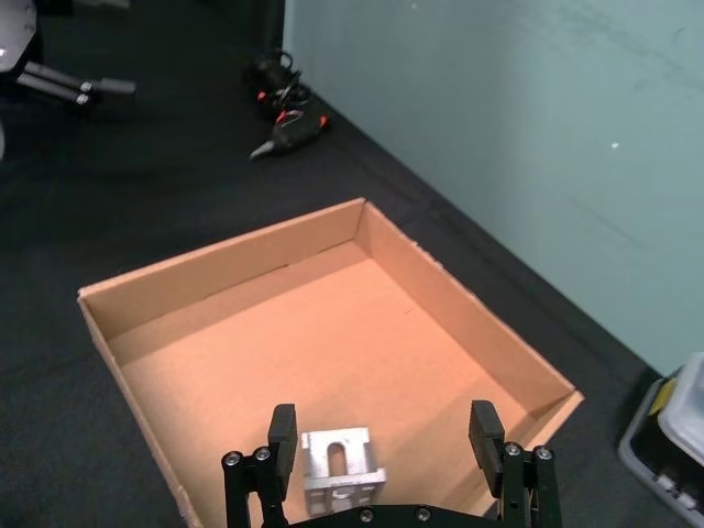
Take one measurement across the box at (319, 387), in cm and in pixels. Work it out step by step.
True size: about 21.3 cm
Opposite edges: (149, 444), (508, 326)
Apparent size = sqrt((508 - 149)^2 + (444 - 326)^2) = 378 px
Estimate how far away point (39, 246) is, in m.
0.28
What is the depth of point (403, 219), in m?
0.40
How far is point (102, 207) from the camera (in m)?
0.32
